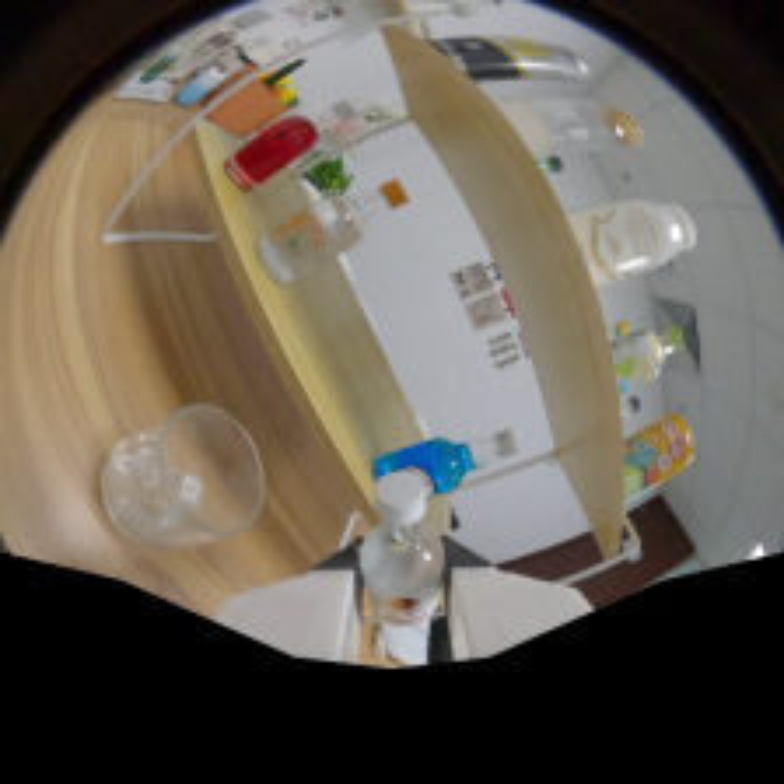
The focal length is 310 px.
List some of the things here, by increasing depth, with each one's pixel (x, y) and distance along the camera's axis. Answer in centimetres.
1. clear drinking glass: [197, 477]; 16.4 cm
2. blue bottle: [446, 463]; 19.6 cm
3. green plant: [330, 180]; 108.3 cm

